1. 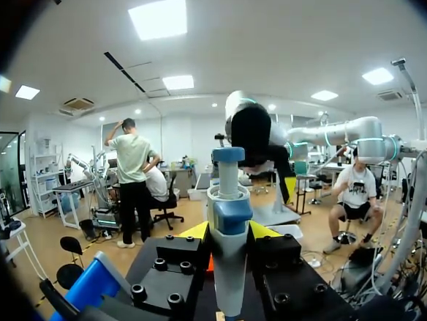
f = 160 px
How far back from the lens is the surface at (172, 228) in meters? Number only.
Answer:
2.25
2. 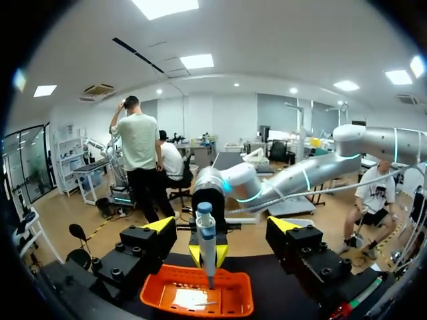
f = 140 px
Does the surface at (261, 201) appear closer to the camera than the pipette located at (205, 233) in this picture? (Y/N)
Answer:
N
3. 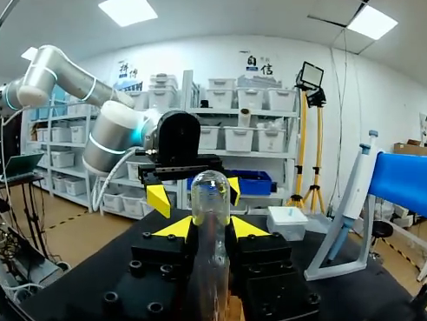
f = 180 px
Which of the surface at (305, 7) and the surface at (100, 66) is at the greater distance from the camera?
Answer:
surface at (100, 66)
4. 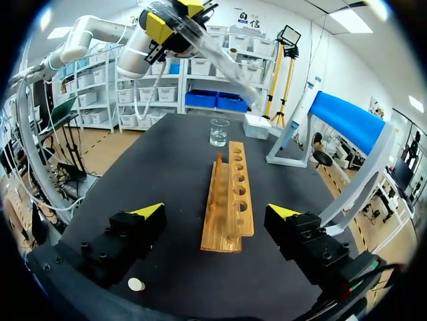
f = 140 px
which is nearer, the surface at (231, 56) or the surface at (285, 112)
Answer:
surface at (231, 56)
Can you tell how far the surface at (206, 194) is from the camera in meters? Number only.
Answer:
0.31
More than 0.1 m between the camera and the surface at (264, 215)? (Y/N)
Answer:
Y
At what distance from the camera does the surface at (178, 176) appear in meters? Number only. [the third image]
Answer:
0.29
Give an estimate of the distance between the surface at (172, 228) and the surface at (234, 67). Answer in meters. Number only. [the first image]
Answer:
2.91
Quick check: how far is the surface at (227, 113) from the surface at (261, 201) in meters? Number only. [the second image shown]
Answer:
4.72
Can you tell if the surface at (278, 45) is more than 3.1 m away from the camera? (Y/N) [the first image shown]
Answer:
N
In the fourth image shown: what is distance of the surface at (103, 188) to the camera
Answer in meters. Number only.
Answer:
0.27
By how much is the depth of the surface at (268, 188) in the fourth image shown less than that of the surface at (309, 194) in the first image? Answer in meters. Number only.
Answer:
3.07
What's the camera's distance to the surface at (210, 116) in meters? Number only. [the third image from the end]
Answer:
4.62
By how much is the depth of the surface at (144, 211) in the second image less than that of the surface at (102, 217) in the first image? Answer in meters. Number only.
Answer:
0.53
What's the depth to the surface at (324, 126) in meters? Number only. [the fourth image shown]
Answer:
2.15
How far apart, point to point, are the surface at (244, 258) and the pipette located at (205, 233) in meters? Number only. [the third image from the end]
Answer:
0.42
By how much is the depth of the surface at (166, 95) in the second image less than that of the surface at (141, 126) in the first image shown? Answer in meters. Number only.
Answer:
0.84
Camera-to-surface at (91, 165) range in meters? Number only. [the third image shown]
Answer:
0.35
